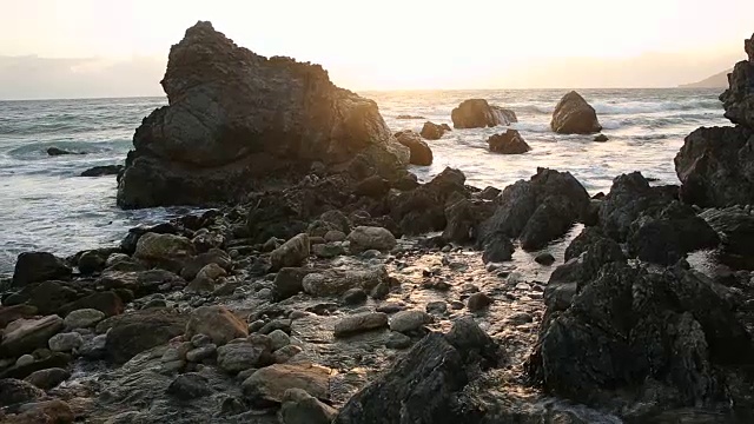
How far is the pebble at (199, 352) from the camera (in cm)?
678.1
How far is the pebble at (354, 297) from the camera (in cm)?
867.2
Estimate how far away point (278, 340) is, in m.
7.145
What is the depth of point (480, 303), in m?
7.914
